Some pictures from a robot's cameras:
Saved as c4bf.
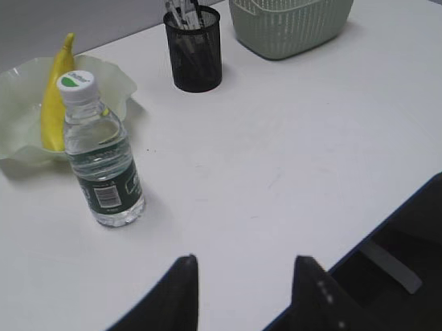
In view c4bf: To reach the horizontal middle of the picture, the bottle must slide right.
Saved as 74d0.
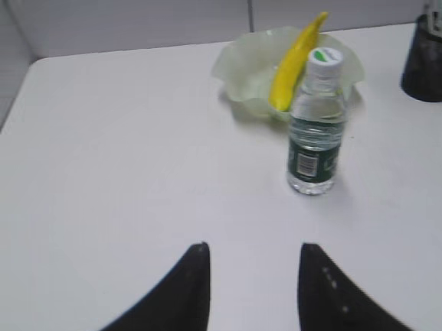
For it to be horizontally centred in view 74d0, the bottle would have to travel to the left.
